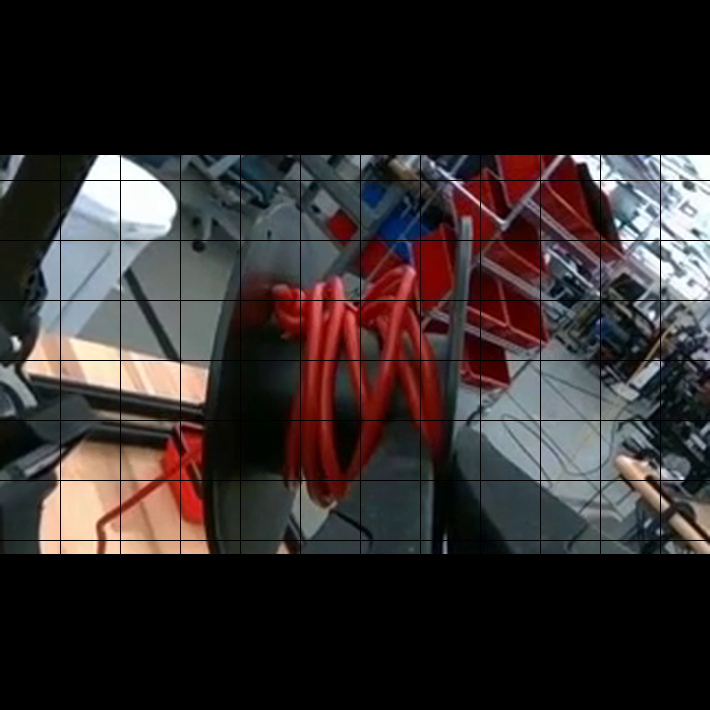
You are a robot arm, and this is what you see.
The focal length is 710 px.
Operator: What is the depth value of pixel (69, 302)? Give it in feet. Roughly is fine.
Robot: 6
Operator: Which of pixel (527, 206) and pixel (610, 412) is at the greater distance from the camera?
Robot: pixel (610, 412)
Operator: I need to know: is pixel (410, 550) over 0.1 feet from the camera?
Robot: yep
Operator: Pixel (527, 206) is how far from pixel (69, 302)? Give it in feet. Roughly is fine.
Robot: 7
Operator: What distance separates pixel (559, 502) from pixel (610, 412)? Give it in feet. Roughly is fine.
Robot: 18
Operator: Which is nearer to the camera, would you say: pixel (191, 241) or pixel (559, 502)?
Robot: pixel (559, 502)
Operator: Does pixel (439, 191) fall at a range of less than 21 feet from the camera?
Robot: yep
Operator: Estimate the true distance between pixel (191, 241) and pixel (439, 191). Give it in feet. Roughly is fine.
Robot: 4
